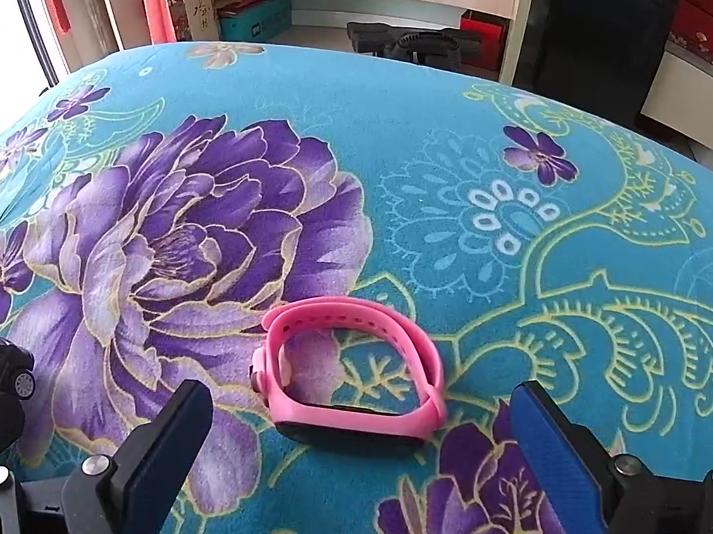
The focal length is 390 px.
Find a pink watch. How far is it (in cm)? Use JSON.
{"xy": [336, 426], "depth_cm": 10.2}
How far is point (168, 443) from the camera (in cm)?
8.1
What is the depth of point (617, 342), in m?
0.13
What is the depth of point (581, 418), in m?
0.12
